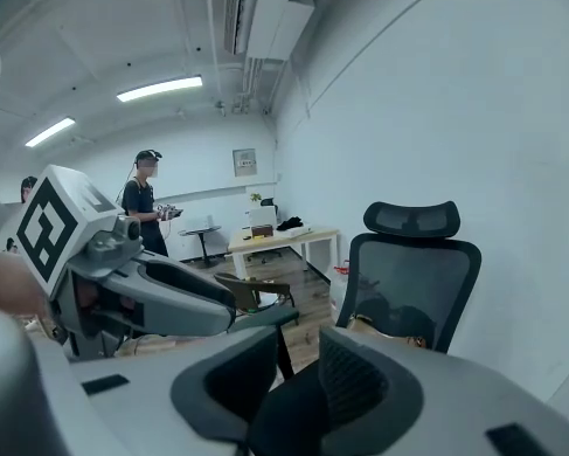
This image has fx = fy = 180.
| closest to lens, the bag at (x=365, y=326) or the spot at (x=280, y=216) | bag at (x=365, y=326) |
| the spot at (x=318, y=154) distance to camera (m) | 1.82 |
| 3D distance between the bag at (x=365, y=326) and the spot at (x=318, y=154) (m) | 1.73 |
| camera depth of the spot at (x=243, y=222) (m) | 3.64 |
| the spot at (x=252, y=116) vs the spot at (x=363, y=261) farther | spot at (x=252, y=116) |
